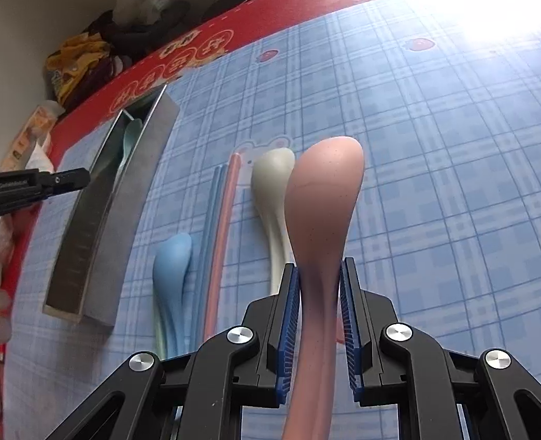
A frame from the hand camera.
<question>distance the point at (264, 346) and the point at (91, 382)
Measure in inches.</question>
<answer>10.4</answer>
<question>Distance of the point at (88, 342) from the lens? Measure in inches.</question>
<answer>10.5</answer>
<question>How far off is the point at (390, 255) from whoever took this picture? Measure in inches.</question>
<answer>6.8</answer>
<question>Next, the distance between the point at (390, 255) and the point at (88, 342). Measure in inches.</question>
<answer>11.3</answer>
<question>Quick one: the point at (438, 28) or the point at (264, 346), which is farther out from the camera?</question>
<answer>point at (438, 28)</answer>
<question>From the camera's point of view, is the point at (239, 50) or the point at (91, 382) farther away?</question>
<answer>point at (239, 50)</answer>
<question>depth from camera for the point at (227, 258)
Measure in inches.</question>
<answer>9.0</answer>
